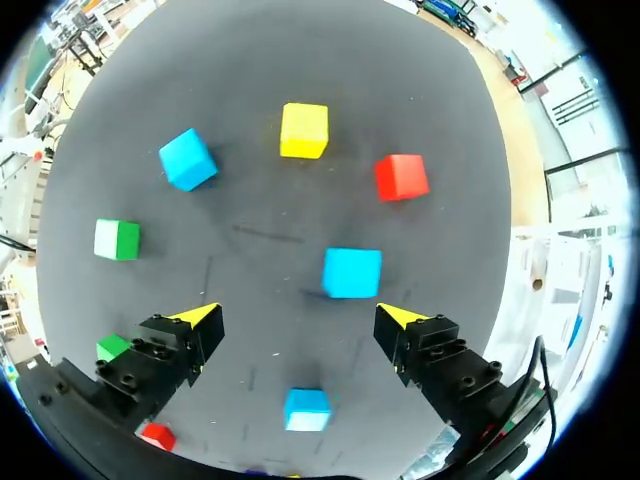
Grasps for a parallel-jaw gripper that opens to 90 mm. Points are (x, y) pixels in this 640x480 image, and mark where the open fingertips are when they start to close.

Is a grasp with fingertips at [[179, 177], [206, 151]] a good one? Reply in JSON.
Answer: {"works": false, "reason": "too_narrow"}

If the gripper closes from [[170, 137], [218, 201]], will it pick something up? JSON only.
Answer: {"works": true}

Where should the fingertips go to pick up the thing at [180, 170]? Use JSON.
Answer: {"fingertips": [[166, 183], [222, 146]]}

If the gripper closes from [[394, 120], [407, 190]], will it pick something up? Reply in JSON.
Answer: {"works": false, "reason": "finger_hits_object"}

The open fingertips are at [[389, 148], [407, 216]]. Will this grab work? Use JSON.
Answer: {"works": true}

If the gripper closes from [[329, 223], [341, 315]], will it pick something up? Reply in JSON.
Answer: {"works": true}

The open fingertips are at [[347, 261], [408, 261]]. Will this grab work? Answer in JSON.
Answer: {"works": false, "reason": "finger_hits_object"}

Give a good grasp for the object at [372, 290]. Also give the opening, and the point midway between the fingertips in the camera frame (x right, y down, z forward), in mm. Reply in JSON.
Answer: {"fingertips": [[297, 271], [389, 273]], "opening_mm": 71, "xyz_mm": [29, 30, 149]}

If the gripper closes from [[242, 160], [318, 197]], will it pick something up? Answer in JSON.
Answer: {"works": false, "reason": "misses"}

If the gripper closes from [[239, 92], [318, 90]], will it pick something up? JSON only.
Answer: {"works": false, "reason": "misses"}

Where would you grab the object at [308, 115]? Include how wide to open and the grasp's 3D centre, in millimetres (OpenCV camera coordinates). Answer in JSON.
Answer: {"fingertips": [[267, 134], [335, 139]], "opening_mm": 52, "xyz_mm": [-3, -74, 151]}

